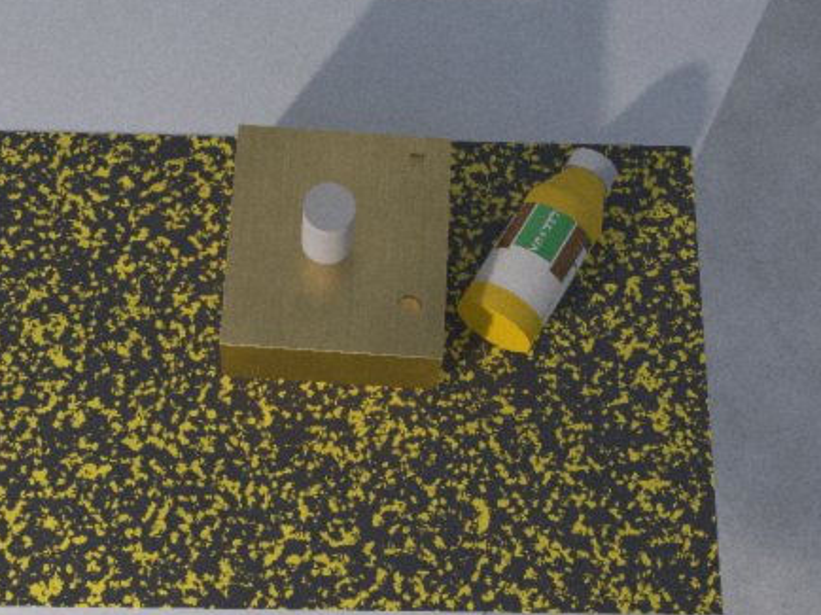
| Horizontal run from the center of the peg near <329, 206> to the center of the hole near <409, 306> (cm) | 6 |
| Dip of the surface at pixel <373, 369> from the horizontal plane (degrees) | 90 |
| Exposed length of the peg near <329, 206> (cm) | 5 |
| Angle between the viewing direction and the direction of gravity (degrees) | 20 |
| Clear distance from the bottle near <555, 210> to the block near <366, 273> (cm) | 1 |
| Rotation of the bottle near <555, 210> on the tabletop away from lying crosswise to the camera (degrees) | 59 |
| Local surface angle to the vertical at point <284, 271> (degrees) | 90 |
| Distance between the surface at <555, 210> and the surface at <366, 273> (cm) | 12 |
